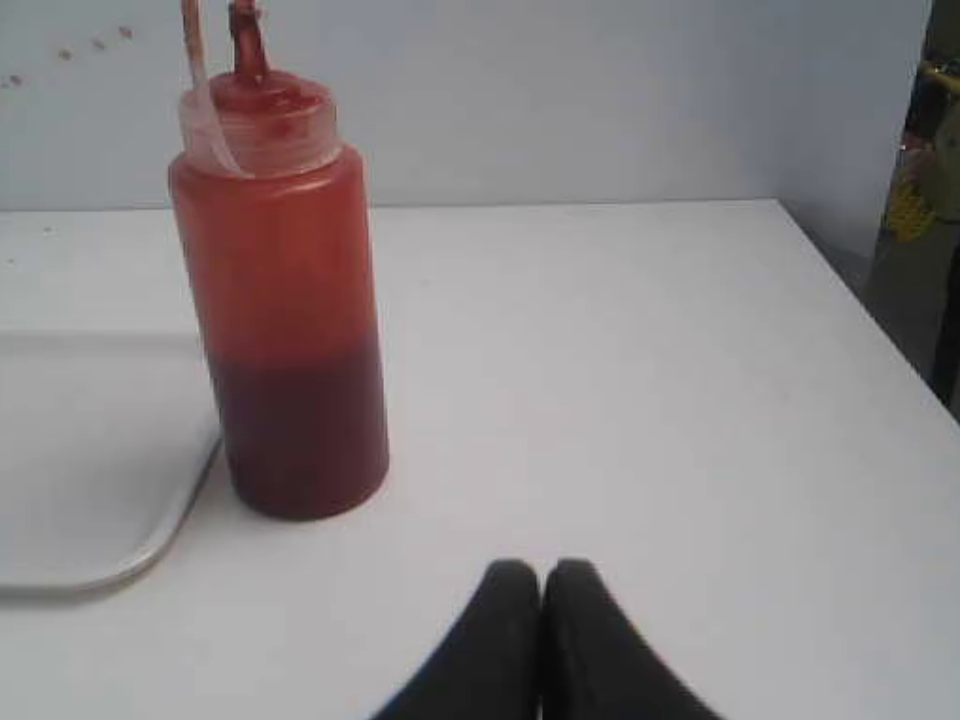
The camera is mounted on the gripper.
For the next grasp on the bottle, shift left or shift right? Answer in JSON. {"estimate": "left"}
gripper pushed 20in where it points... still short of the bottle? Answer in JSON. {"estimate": false}
